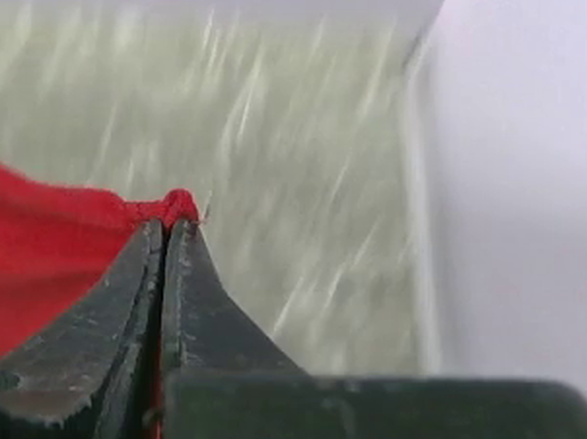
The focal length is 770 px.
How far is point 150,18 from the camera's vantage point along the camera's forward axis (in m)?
0.65

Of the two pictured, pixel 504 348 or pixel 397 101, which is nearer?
pixel 504 348

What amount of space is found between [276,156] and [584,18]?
0.859 feet

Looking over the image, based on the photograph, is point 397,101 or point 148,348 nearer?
point 148,348

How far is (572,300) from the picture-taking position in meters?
0.42

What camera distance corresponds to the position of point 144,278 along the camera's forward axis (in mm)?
111

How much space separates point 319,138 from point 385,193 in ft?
0.22

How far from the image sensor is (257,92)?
0.63 meters

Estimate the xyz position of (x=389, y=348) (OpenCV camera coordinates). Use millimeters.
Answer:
(66, 90, 564)

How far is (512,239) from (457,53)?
193mm

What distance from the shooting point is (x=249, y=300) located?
1.851 feet

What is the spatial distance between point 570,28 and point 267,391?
1.446 feet

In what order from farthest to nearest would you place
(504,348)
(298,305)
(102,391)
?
(298,305) > (504,348) > (102,391)

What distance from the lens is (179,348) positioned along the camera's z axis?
8.6 cm

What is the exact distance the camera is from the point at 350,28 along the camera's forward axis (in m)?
0.66

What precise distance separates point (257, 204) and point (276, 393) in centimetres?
56.0

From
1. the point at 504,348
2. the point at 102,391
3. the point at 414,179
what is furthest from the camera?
the point at 414,179

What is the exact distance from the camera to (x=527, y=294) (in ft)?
1.55

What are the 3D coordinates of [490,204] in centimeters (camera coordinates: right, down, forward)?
(13.1, -1.1, 53.8)

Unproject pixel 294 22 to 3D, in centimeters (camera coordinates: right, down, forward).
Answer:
(0.1, -17.2, 66.1)

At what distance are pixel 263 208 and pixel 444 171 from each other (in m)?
0.15

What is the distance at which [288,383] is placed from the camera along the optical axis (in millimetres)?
35
